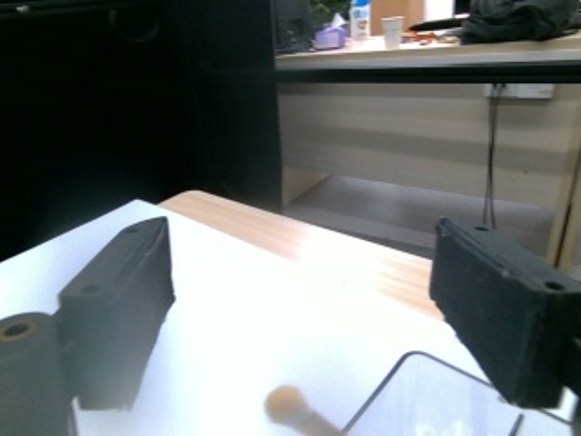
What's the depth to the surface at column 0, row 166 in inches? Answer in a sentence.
By my estimate, the surface at column 0, row 166 is 39.5 inches from the camera.

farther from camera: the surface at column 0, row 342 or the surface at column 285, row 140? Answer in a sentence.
In terms of distance to the camera, between the surface at column 0, row 342 and the surface at column 285, row 140 the larger belongs to the surface at column 285, row 140.

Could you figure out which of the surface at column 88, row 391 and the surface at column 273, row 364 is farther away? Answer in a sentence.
Between the surface at column 88, row 391 and the surface at column 273, row 364, the more distant from the lens is the surface at column 273, row 364.

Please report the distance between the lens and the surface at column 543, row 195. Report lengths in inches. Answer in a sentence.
The estimated depth of the surface at column 543, row 195 from the camera is 50.6 inches.

